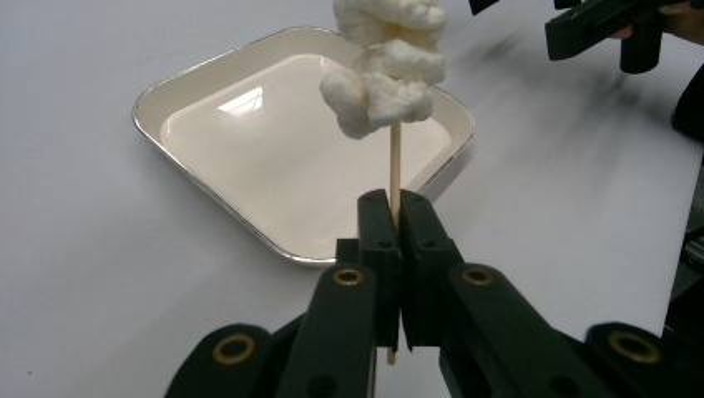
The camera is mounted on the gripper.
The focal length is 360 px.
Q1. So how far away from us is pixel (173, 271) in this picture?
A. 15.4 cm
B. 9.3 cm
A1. A. 15.4 cm

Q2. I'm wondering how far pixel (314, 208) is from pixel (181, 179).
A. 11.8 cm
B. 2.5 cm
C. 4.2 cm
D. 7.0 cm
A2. D. 7.0 cm

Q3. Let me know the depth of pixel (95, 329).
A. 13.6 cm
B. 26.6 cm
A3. A. 13.6 cm

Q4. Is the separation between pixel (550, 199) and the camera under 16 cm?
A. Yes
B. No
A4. B. No

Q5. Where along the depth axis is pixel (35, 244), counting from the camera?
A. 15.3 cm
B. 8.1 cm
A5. A. 15.3 cm

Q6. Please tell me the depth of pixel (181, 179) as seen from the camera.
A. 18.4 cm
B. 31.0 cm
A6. A. 18.4 cm

